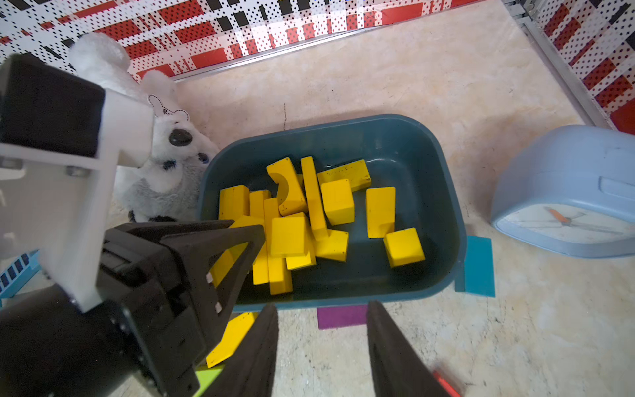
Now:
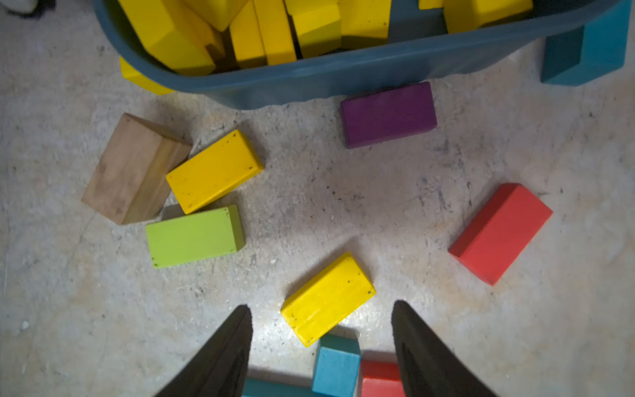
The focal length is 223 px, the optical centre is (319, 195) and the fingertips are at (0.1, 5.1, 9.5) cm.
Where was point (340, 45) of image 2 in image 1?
[315, 264]
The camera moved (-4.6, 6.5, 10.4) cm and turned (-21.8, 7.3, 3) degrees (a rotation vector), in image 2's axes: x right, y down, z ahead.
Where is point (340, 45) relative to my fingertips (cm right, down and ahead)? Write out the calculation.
Match in image 1: (315, 264)
Lens distortion: small, but non-square pixels can throw off triangulation
Depth ~ 14.1 cm
Right of the camera ~ 1.3 cm
Down from the camera ~ -8.9 cm
Offset = (right, down, depth) - fingertips = (1.3, -8.9, 14.1) - (0.1, 5.1, 9.5) = (1.2, -14.0, 4.6) cm
Is that point where the fingertips would close? no
